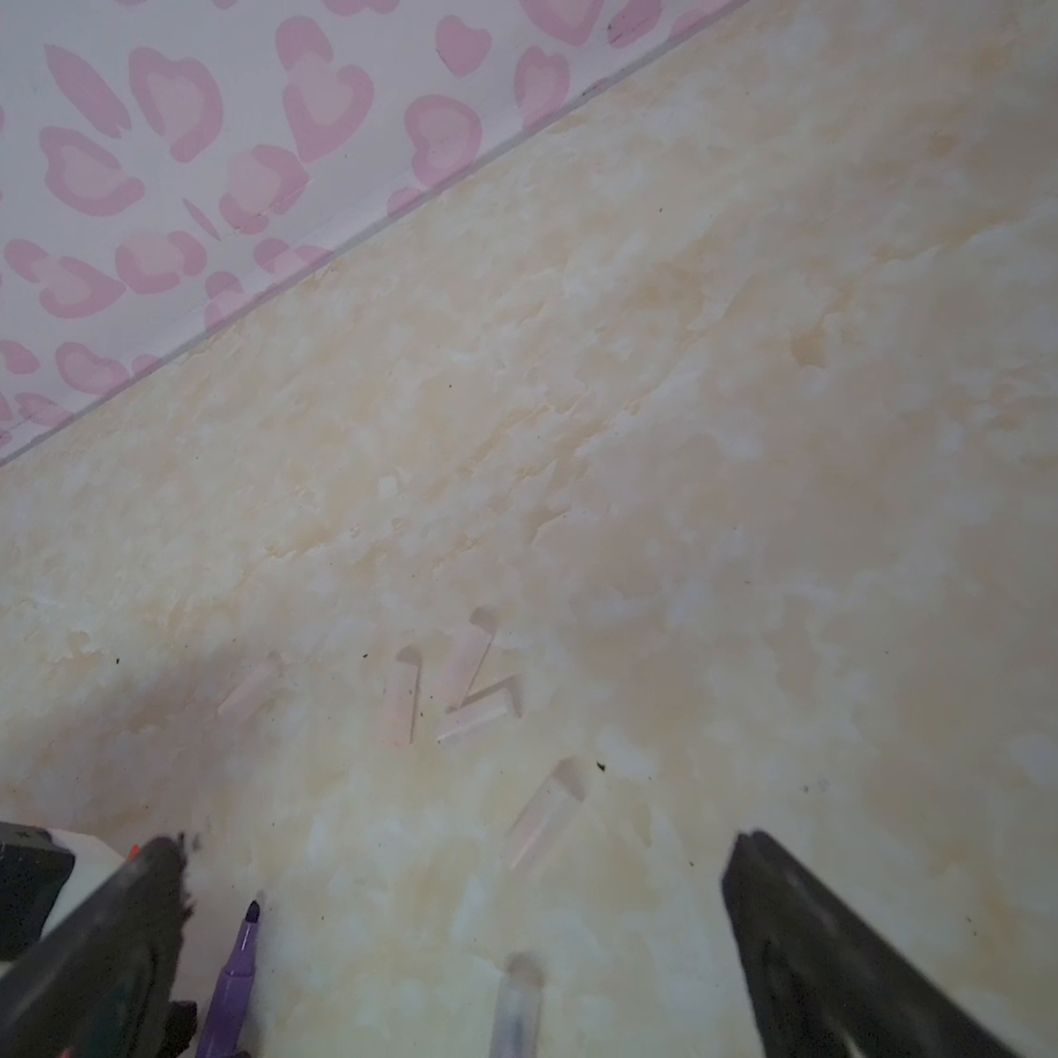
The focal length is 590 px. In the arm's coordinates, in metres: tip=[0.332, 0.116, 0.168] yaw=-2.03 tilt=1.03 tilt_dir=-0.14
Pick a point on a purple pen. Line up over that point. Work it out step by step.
Purple pen: pixel (225, 1019)
Spot straight below the gripper: (646, 863)
Error right in the picture: about -0.189 m
Error up in the picture: about -0.056 m
Picture right, in the arm's axes = (cos(yaw), sin(yaw)) = (cos(-2.03), sin(-2.03)) = (-0.443, -0.896)
Picture up, in the arm's axes = (-sin(yaw), cos(yaw)) = (0.896, -0.443)
Move = error right * picture right + error up * picture up = -0.189 * (-0.443, -0.896) + (-0.056) * (0.896, -0.443) = (0.034, 0.194) m
Goal = tip + move = (0.332, 0.116) + (0.034, 0.194) = (0.366, 0.310) m
Length of the move = sqrt(0.034^2 + 0.194^2) = 0.197 m
Already lined up (within 0.02 m)? 0.197 >= 0.02, so no
